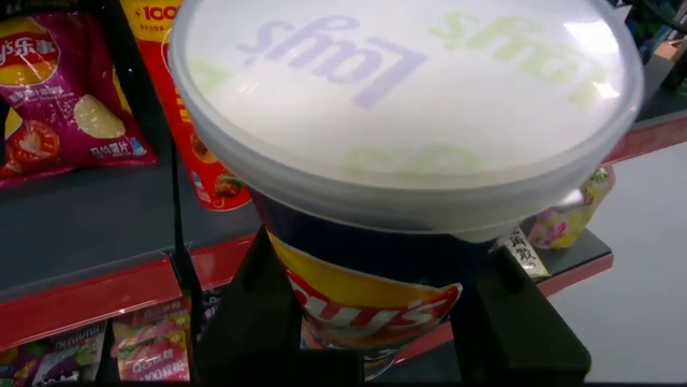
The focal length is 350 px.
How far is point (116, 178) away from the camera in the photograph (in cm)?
40.0

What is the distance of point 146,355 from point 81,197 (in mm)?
365

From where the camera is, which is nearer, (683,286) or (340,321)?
(340,321)

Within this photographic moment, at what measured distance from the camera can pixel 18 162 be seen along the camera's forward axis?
379mm

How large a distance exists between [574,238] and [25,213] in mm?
1006

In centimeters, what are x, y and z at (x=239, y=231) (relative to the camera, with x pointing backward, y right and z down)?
(-33.2, -9.6, 2.9)

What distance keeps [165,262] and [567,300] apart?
4.631 feet

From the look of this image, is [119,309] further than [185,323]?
No

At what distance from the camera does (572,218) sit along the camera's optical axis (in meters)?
0.799

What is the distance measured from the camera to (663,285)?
1.322 meters

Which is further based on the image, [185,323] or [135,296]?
[185,323]

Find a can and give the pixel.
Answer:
(408, 97)

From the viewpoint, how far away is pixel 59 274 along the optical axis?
0.300m

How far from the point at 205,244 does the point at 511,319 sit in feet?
0.976

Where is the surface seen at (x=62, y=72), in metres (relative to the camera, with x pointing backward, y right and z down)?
(-0.362, -0.290, -0.134)

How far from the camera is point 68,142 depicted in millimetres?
376

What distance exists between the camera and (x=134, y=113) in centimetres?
47.8

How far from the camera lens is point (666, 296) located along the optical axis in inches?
50.74
